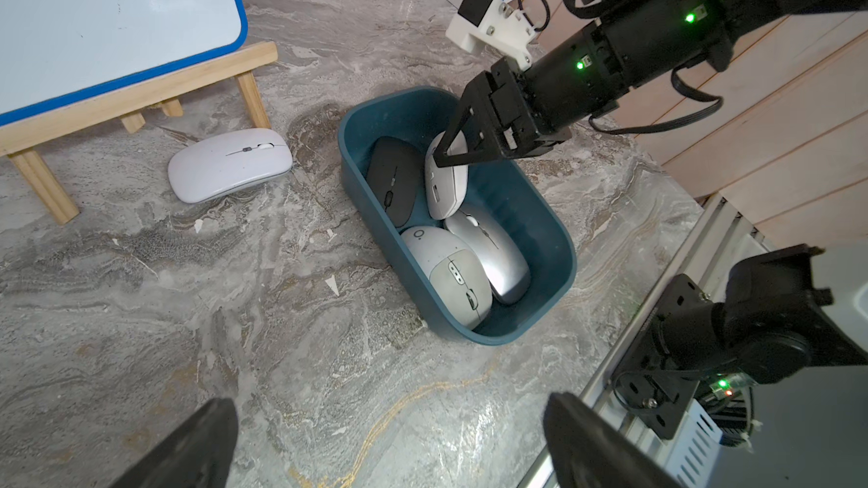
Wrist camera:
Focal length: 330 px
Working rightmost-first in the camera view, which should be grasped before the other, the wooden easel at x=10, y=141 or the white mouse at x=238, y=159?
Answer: the white mouse
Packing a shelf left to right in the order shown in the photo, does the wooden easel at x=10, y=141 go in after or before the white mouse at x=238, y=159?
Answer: before
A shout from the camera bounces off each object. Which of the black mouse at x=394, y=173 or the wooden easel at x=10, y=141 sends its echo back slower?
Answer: the black mouse
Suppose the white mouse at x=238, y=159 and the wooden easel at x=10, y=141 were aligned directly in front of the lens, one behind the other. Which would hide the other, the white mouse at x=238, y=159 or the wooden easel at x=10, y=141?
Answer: the wooden easel
